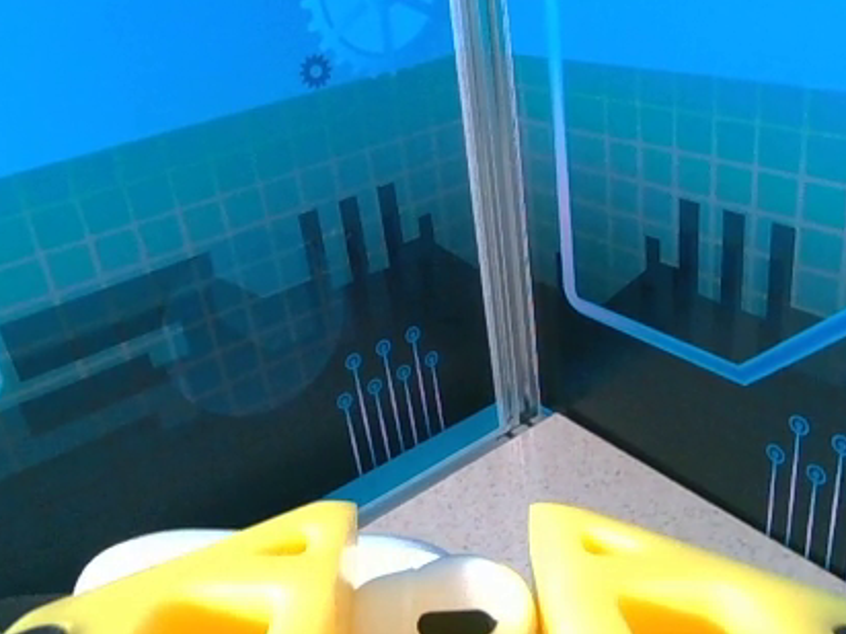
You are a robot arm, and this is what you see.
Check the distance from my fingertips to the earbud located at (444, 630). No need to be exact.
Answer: Approximately 1 cm.
